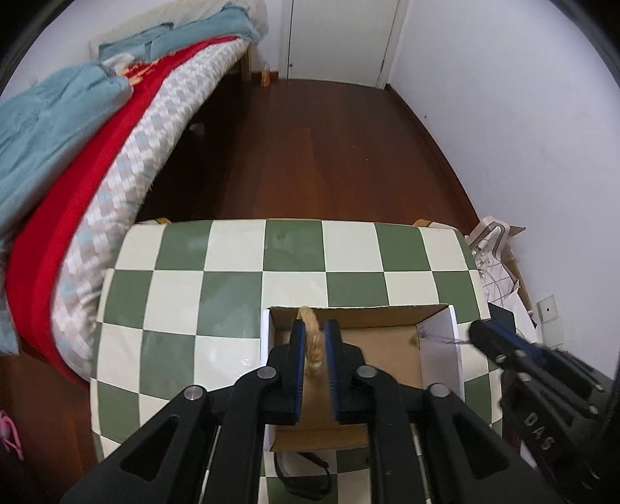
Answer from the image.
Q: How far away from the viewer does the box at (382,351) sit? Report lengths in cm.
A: 25.3
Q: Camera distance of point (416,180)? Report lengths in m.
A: 1.086
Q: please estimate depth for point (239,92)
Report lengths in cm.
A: 141.6
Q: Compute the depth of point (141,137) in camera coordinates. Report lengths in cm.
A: 39.0
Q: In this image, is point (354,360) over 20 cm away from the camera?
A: No
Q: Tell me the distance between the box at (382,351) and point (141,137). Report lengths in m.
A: 0.636
